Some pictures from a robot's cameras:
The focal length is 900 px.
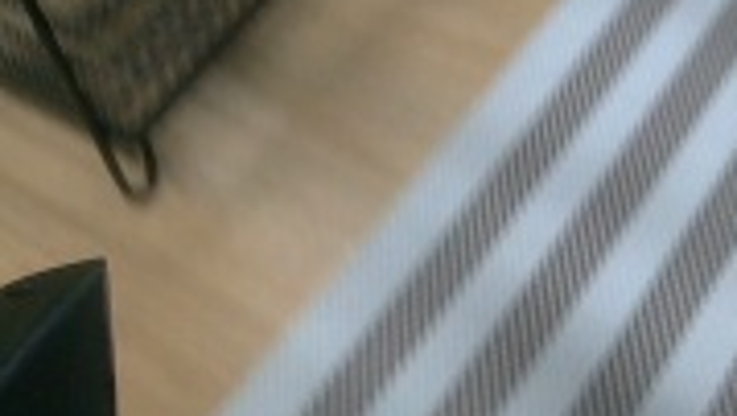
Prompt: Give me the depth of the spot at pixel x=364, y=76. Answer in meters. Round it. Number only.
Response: 0.24

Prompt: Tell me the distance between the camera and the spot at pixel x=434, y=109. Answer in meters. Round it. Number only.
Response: 0.23

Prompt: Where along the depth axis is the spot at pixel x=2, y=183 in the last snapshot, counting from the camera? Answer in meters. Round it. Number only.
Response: 0.23

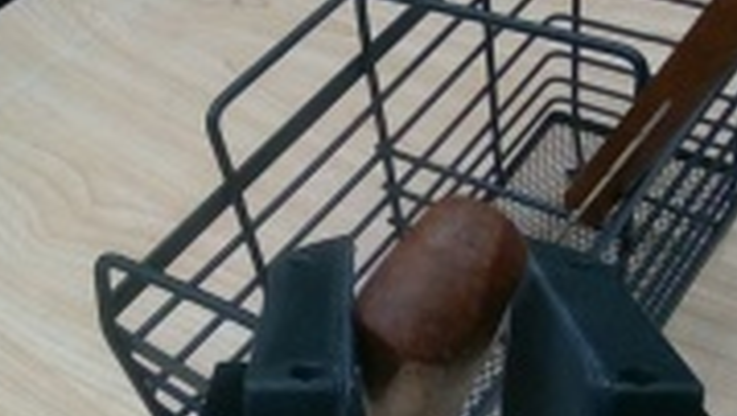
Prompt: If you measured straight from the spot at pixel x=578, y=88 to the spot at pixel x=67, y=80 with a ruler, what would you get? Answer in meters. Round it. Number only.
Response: 0.28

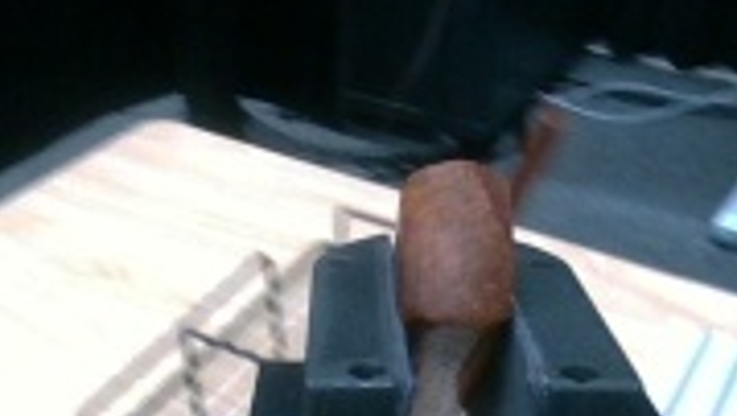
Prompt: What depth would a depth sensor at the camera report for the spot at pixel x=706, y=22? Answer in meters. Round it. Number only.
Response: 2.25

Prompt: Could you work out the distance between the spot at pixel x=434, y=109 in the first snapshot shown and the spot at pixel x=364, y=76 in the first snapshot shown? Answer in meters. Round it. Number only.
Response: 0.02

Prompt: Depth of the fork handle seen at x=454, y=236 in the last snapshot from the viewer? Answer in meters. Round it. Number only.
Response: 0.09

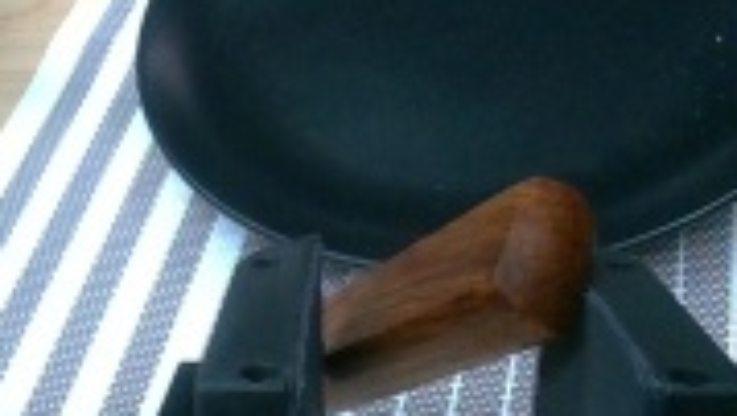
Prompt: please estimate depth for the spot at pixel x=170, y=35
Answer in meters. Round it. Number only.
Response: 0.29

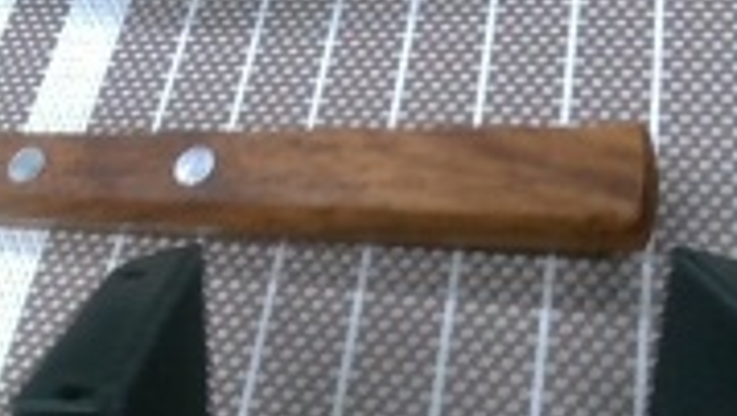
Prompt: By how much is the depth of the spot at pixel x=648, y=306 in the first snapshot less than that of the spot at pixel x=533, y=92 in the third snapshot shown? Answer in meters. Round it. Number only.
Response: 1.95

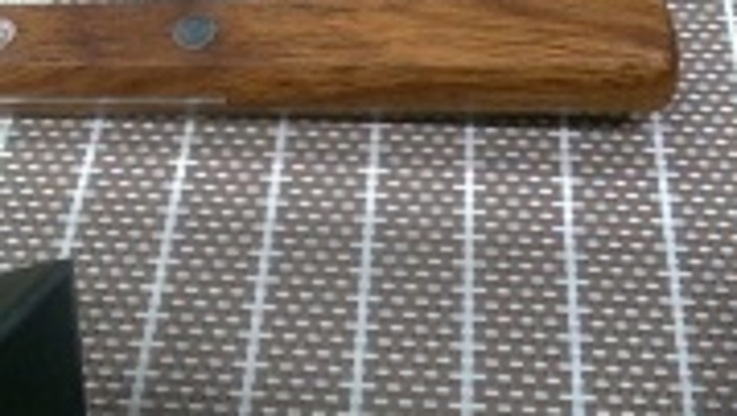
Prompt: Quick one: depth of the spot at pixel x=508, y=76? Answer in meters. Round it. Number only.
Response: 0.11

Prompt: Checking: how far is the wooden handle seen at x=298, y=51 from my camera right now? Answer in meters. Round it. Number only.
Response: 0.12

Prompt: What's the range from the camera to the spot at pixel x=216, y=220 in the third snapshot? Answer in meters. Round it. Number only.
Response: 0.69

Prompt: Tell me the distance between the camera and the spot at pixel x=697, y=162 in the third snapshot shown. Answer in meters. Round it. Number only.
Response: 1.95

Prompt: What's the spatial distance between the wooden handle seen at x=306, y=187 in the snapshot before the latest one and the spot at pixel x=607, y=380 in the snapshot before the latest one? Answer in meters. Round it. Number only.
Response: 0.05

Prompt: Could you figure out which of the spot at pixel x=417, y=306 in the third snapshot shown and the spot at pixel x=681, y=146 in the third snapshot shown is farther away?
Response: spot at pixel x=681, y=146 in the third snapshot shown

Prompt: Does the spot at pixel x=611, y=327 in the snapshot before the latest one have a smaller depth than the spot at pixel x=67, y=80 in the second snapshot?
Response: yes

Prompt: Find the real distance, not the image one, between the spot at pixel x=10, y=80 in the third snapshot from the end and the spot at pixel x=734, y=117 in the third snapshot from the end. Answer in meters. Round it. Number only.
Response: 0.25

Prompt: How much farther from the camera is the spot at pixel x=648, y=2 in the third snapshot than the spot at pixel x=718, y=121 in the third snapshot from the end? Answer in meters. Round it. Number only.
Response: 2.05

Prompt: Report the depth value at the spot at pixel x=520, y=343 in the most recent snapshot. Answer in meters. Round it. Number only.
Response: 0.11

